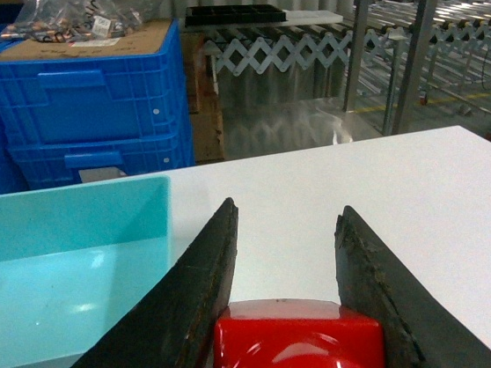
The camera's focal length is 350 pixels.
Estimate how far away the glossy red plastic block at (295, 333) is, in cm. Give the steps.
Real size ~ 3.2 cm
Edge pixels: (214, 333), (383, 333)
Size in pixels = 383 - 214 = 169 px
Depth = focal length * real size / size in pixels = 350 * 3.2 / 169 = 6.6 cm
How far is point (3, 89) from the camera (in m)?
0.601
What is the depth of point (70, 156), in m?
0.669
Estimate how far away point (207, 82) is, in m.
1.276
